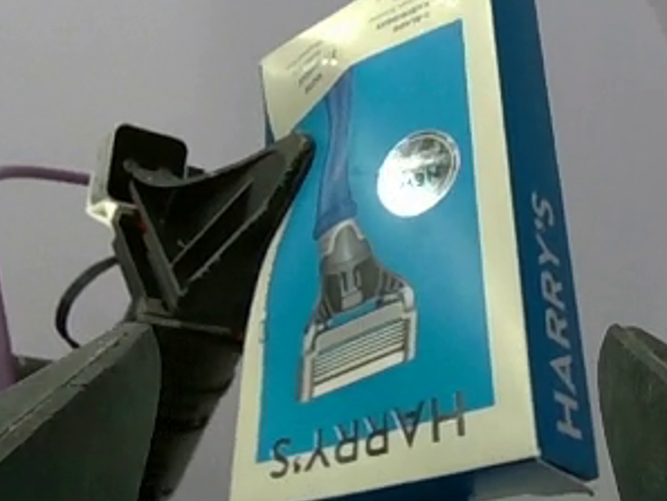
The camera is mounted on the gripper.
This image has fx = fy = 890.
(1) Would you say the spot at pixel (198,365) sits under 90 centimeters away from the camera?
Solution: yes
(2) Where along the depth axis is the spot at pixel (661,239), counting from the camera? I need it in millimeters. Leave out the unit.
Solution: 887
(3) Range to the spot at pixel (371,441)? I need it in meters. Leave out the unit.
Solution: 0.250
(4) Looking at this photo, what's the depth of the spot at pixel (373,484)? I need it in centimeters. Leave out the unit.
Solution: 24.4
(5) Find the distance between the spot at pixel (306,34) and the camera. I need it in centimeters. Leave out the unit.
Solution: 35.5
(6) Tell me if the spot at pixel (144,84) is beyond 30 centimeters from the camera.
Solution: yes
